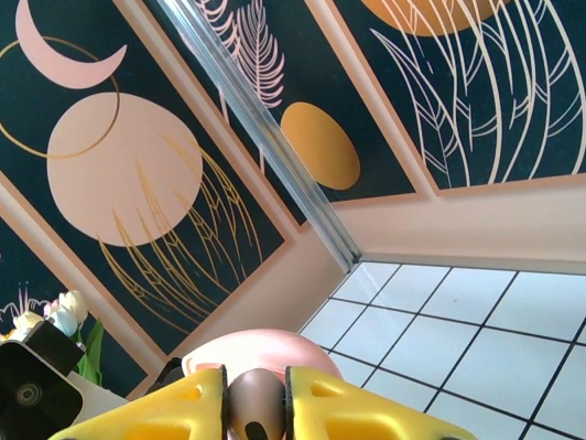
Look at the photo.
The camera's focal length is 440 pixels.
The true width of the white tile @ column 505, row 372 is 9 centimetres.
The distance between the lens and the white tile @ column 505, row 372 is 46 centimetres.
